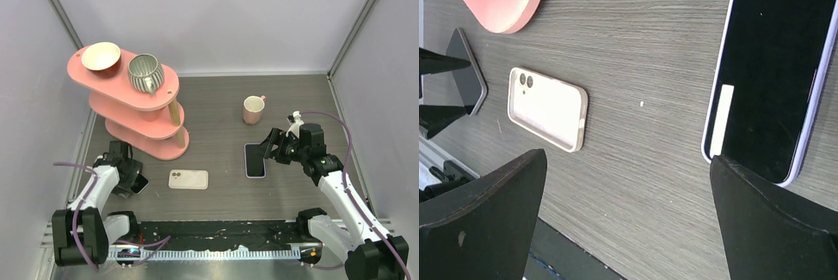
The lilac case at (777, 68), left of the hand or right of it? Tell me briefly. Confirmed: right.
Along the approach direction, how far must the gripper still advance to reach the lilac case at (777, 68)? Tell me briefly. Around 9.5 centimetres to go.
